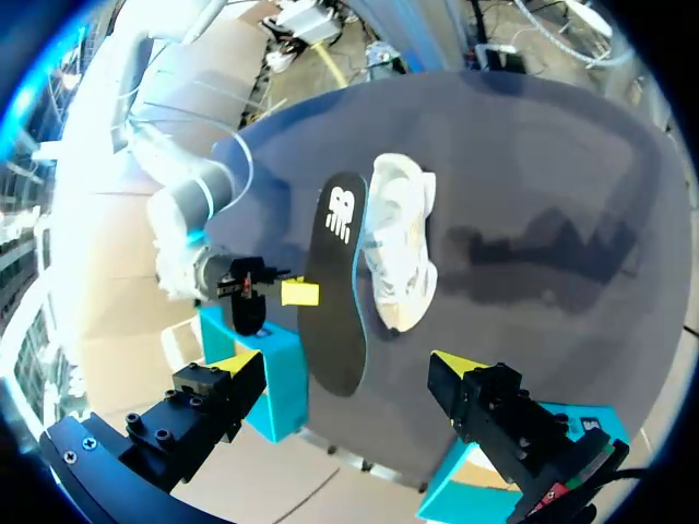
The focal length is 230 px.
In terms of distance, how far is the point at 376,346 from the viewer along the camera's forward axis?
0.45 meters

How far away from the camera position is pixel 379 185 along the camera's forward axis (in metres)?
0.35

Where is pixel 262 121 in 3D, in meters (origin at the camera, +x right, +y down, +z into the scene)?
(-0.283, -0.486, 0.621)

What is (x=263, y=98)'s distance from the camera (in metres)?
1.79

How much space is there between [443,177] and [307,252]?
0.34m

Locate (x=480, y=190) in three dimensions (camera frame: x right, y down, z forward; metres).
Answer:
(0.224, -0.130, 0.330)

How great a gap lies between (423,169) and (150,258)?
2.33 m

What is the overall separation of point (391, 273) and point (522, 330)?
0.838ft

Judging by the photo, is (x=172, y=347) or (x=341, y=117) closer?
(x=341, y=117)

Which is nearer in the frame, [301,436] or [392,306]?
[392,306]

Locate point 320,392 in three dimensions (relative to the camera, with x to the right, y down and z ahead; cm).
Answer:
(-7.2, 33.0, 54.5)

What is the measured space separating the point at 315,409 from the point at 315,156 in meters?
0.67

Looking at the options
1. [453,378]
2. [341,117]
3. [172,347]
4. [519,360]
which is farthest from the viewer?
[172,347]

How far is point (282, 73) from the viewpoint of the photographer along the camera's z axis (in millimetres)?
1659

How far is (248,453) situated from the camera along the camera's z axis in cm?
126.0

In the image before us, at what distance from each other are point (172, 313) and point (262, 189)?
7.216ft

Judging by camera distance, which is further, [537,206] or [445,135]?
[445,135]

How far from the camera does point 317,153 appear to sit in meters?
0.51

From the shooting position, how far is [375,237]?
0.860 feet

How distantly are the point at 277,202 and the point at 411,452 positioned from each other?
2.391 ft

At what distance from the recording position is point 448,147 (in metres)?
0.35

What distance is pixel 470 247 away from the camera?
1.139 feet

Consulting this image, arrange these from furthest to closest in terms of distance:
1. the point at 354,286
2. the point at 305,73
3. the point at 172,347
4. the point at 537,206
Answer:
the point at 172,347
the point at 305,73
the point at 537,206
the point at 354,286
